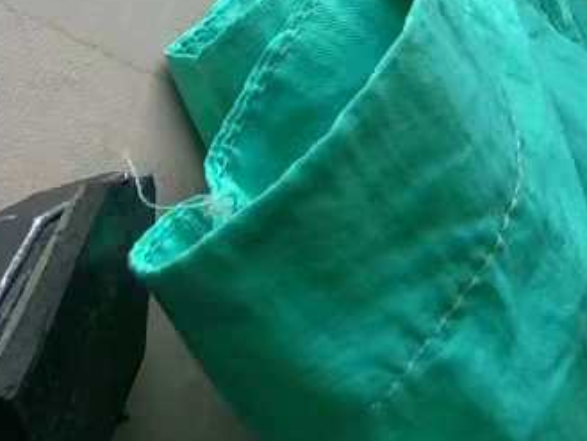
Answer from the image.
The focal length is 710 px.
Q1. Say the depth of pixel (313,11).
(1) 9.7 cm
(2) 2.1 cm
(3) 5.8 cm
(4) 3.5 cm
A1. (1)

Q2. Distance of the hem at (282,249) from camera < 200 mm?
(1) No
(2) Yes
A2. (2)

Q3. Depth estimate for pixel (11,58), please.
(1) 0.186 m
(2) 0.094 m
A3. (2)

